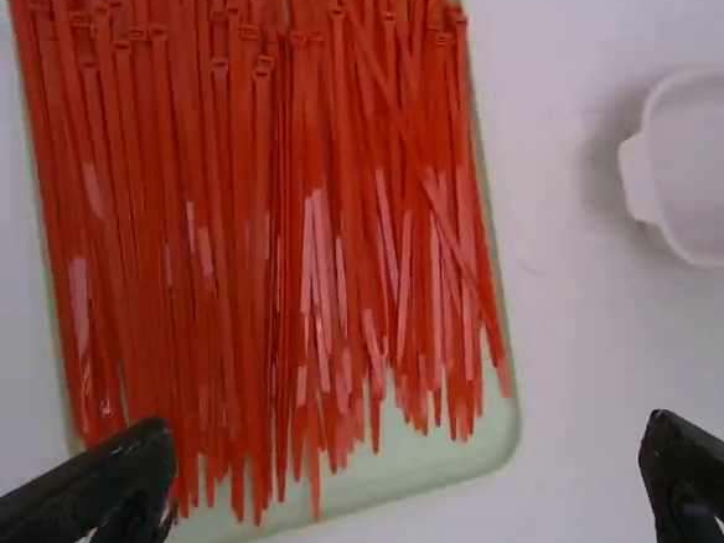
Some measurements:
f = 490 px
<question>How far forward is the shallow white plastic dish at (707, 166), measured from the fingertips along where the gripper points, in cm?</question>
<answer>32.3 cm</answer>
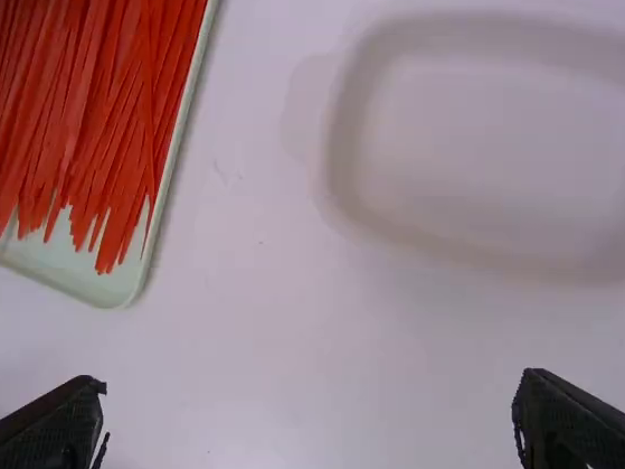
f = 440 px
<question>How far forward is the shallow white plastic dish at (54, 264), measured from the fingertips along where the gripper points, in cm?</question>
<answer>23.8 cm</answer>
